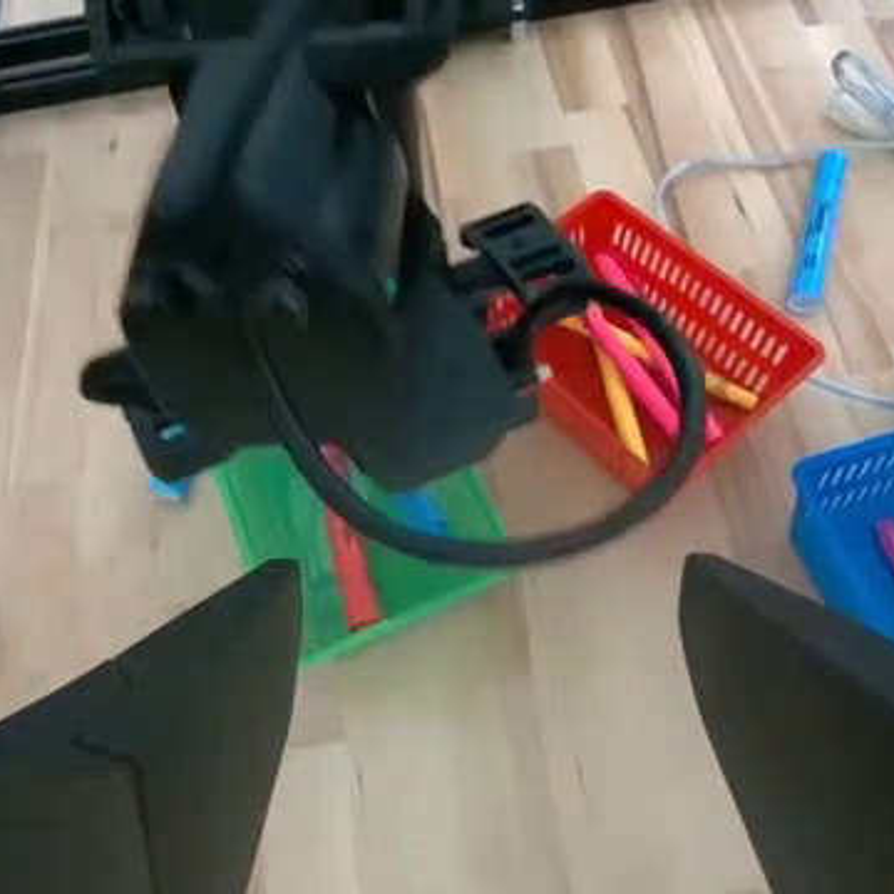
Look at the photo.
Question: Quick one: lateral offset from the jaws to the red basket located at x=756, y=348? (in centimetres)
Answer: Right by 16.5cm

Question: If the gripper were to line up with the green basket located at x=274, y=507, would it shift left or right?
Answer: Left

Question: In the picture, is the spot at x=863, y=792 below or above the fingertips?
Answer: Below

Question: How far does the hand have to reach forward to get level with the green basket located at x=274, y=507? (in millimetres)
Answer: 302mm

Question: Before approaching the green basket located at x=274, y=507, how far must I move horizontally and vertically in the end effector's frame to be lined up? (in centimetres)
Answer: Left by 8.9cm and down by 12.5cm

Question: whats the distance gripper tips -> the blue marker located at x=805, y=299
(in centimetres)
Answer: 41.9cm

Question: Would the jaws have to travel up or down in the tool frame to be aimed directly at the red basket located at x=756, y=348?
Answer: Down

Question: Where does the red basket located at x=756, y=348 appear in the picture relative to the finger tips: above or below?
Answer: Above

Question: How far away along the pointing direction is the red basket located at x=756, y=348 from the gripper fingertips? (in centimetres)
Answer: 31.6cm

